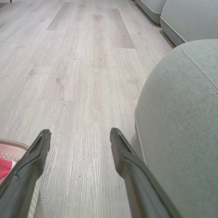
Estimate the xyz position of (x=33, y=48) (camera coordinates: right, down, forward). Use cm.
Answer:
(-54.7, -44.7, 102.4)

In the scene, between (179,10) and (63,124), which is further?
(179,10)

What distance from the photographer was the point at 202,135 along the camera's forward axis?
0.783ft

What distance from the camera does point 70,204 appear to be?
39.9 cm

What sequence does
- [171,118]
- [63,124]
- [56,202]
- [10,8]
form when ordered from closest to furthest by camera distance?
[171,118] < [56,202] < [63,124] < [10,8]

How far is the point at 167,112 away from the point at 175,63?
0.349 feet

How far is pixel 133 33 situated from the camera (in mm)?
1410

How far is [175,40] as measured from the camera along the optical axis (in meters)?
1.19

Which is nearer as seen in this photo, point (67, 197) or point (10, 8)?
point (67, 197)

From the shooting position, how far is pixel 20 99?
2.104 feet

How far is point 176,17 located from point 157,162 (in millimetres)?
1191

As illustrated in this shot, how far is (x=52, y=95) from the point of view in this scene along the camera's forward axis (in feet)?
2.27

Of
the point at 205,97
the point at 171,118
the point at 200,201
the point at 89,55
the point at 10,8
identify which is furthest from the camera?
the point at 10,8

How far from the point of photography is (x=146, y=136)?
39.6 centimetres

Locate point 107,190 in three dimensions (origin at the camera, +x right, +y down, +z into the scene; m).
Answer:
(-0.006, 0.237, 0.443)

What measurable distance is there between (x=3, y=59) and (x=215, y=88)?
1.08 meters

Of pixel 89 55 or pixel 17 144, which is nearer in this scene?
pixel 17 144

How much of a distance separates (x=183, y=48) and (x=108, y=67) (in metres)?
0.62

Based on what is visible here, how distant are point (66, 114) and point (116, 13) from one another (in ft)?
5.75

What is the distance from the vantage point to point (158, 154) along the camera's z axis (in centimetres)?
33.5

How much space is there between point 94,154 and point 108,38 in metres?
1.06

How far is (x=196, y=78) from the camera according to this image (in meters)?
0.28

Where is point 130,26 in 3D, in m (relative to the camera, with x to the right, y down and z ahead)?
(0.212, -0.820, 1.562)
